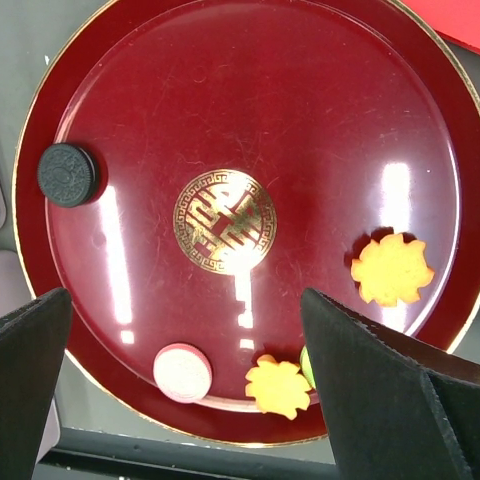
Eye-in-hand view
If you had to nudge the black round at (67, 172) out of the gripper's reach, which direction, right or left, in the camera frame would you nudge it?
left
After mirroring the image left-to-right, on which side of the gripper, right or left, would the black round sit?
right
